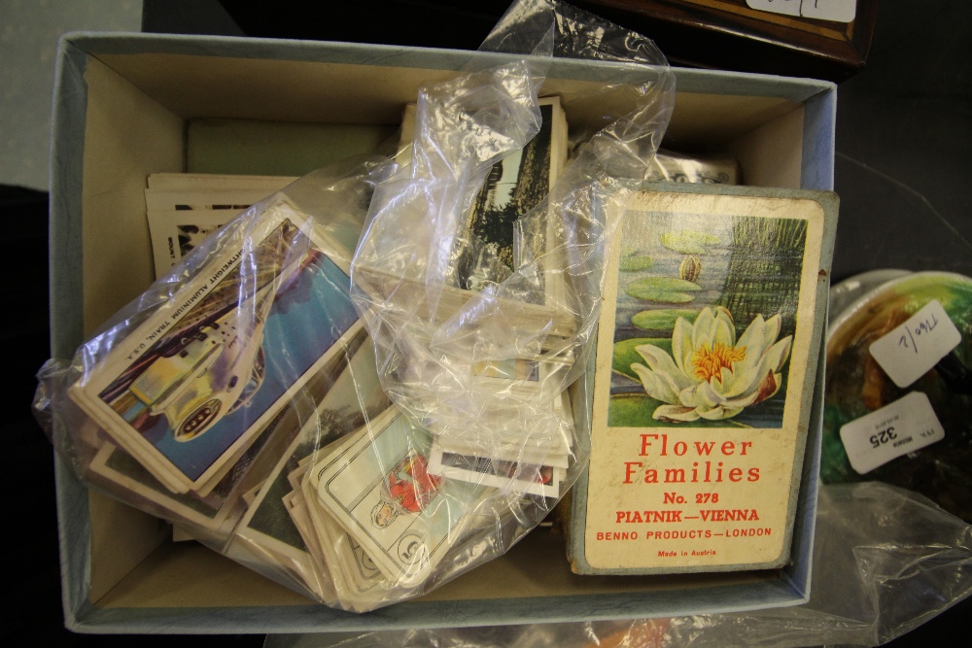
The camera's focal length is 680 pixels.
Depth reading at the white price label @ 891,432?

22.7 cm

